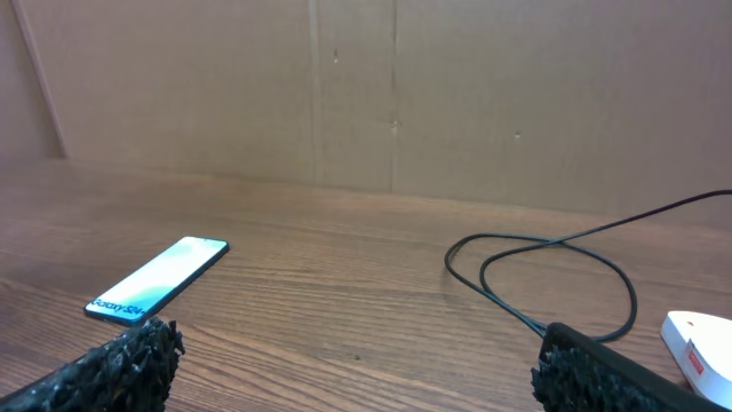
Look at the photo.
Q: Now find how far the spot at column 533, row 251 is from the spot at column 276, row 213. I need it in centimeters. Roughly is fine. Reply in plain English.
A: That's roughly 38 cm.
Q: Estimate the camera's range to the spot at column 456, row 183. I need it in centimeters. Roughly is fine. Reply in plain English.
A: 62 cm.
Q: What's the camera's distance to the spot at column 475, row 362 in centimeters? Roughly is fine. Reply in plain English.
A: Maybe 32 cm.
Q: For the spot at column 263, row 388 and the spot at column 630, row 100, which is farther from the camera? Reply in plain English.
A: I'd go with the spot at column 630, row 100.
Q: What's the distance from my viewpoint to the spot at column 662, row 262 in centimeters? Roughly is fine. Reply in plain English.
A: The spot at column 662, row 262 sits about 45 cm away.
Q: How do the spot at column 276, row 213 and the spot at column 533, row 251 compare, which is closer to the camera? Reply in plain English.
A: Pretty sure it's the spot at column 533, row 251.
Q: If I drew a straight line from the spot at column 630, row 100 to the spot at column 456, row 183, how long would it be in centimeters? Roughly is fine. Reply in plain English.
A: Approximately 26 cm.
